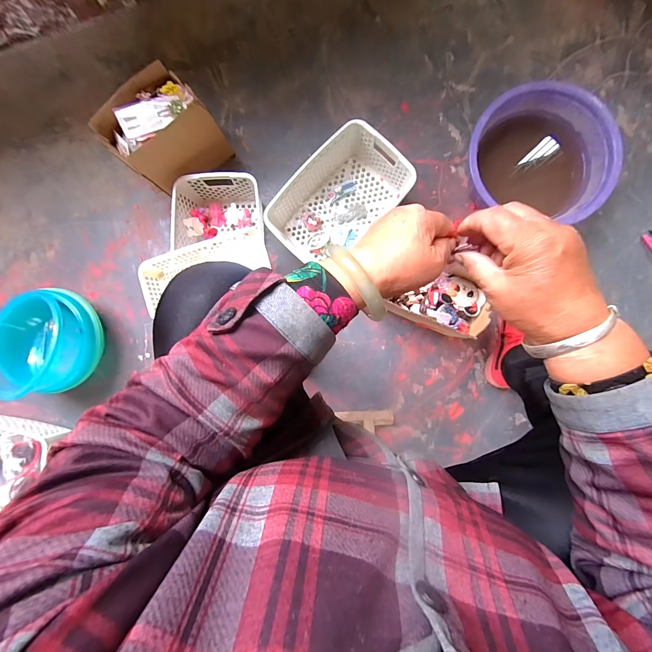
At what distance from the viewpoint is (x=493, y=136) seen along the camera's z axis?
2.282 feet

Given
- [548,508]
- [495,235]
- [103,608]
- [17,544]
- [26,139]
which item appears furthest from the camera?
[26,139]

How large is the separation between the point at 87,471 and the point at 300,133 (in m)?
0.81

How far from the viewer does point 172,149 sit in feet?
2.13

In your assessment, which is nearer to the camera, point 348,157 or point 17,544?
point 17,544

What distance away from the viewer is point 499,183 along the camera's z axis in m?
0.72

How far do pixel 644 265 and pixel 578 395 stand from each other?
2.548ft

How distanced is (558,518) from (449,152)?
2.459 ft

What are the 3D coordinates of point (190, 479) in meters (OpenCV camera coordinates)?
(-0.096, 0.108, 0.215)

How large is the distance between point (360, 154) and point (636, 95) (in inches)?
26.38

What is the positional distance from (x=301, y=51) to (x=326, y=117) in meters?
0.18

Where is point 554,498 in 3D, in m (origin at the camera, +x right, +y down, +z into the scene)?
(0.235, 0.178, 0.316)

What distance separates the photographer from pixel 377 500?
0.22 meters

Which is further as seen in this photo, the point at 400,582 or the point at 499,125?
the point at 499,125

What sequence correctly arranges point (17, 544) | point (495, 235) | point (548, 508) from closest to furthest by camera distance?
point (17, 544), point (495, 235), point (548, 508)

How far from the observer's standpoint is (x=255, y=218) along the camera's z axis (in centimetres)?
75.7

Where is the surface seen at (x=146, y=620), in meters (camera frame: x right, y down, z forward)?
(-0.076, 0.124, 0.129)

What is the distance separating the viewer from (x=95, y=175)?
0.78 metres

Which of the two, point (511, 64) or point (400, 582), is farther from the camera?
point (511, 64)

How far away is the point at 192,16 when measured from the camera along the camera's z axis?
2.559ft

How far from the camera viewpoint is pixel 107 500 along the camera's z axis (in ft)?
0.56

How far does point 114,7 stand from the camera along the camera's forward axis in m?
0.77

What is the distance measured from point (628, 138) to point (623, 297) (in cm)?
38.1
